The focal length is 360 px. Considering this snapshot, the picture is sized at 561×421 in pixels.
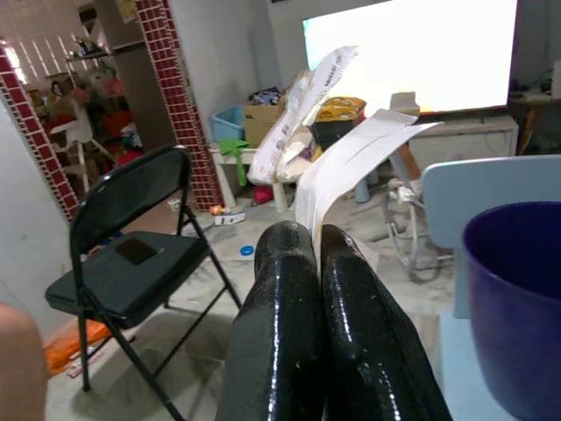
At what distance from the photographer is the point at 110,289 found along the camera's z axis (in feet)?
3.15

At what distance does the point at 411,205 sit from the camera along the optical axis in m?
1.29

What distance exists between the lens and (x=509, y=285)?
0.44 metres

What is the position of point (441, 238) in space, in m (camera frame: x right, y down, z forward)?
(0.333, 0.060, 0.747)

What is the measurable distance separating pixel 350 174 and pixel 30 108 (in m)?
1.43

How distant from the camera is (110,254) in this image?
44.50 inches

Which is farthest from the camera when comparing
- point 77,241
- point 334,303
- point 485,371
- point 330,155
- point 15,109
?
point 15,109

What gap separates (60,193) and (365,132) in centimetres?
145.5

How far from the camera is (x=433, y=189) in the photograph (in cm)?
72.3

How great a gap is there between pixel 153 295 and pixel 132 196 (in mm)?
265

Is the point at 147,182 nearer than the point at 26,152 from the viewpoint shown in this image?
Yes

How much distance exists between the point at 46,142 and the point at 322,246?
56.86 inches

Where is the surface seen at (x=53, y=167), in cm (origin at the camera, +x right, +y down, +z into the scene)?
(-81.5, -15.0, 126.2)

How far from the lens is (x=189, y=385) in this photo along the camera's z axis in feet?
3.54

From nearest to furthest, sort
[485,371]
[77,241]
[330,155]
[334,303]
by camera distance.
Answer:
1. [334,303]
2. [330,155]
3. [485,371]
4. [77,241]

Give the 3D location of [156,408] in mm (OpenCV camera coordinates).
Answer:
(-367, 578, 1032)

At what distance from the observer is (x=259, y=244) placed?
8.6 cm

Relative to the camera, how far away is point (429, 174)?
717 millimetres

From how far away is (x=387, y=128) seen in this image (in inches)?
4.11

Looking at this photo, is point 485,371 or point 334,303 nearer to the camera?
point 334,303

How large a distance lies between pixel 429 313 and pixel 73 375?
3.983ft

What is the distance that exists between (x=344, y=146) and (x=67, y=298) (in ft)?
3.51

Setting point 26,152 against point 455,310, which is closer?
point 455,310
